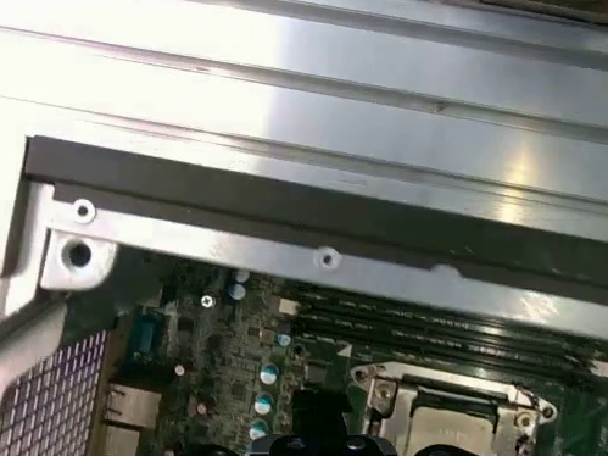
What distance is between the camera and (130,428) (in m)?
0.220

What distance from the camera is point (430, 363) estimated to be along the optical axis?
0.800ft

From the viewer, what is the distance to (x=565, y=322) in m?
0.095

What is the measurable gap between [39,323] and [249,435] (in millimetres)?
163

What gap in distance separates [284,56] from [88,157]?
198mm

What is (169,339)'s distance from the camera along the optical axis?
9.71 inches

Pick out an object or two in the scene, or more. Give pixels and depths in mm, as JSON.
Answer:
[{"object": "case wall", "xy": [301, 73], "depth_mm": 273}]

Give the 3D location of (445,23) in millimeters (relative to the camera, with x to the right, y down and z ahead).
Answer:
(79, -114, 271)

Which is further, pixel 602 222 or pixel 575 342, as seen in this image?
pixel 602 222

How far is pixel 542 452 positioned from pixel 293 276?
0.714 feet

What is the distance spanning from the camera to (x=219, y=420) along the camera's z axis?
0.806ft

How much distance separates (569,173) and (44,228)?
0.887 ft

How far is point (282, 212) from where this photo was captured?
3.72 inches

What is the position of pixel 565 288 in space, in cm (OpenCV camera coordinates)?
(5.1, 1.2, 9.5)

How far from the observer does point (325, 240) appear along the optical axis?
95mm

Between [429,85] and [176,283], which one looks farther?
[429,85]

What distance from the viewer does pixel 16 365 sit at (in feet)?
0.358

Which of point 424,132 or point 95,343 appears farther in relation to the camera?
point 424,132
